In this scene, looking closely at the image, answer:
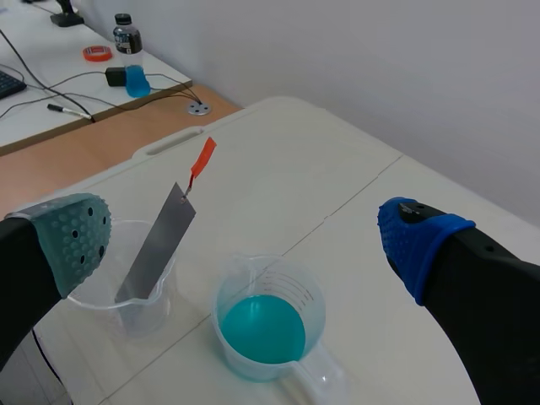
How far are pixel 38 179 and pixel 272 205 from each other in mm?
592

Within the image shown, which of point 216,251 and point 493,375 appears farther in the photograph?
point 216,251

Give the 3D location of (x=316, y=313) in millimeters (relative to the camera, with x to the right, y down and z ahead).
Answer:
(37, 99, 289)

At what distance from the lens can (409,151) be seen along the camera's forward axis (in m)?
0.710

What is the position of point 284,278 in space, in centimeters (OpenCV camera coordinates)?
(0.9, 7.3, 31.3)

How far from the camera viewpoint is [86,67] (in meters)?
1.062

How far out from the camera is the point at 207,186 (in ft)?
1.572

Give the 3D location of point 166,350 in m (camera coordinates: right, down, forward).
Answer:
(-0.107, 0.148, 0.323)

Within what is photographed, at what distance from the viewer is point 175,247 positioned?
28.9cm

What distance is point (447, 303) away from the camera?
86mm

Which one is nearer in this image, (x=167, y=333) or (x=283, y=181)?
(x=167, y=333)

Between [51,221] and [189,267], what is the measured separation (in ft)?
1.028

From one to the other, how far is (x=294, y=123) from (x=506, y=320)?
563 millimetres

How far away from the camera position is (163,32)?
3.567ft

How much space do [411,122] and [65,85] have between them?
97.8 cm

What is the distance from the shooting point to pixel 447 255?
86mm

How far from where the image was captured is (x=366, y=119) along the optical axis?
29.22 inches

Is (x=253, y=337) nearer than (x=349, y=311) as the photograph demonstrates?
Yes

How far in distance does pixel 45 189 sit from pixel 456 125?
2.816ft

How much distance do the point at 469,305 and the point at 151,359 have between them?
0.317m

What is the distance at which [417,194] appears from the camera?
520mm

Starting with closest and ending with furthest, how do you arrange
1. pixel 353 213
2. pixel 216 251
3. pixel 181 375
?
pixel 181 375, pixel 216 251, pixel 353 213

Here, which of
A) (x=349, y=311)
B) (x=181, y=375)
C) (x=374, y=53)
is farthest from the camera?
(x=374, y=53)
